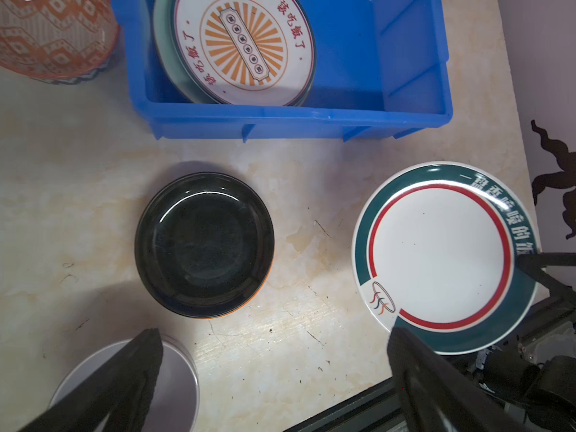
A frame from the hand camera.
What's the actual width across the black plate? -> 151 mm
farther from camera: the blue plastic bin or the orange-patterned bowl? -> The blue plastic bin
